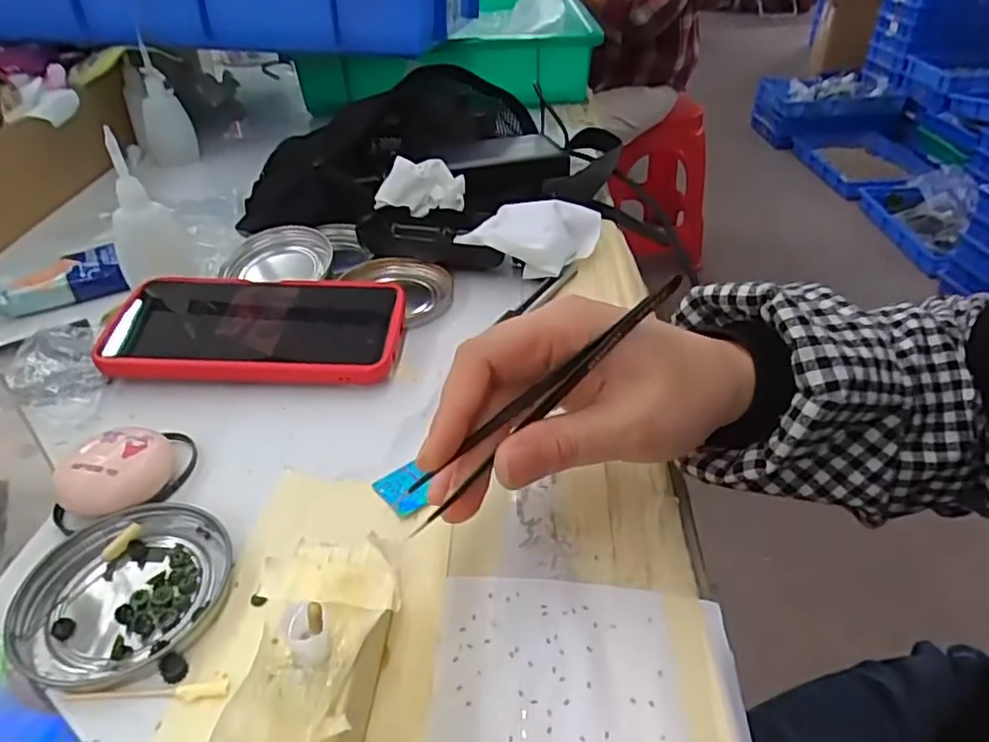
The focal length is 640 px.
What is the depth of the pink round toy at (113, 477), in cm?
29.2
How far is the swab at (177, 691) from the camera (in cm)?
22.3
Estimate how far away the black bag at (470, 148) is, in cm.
53.5
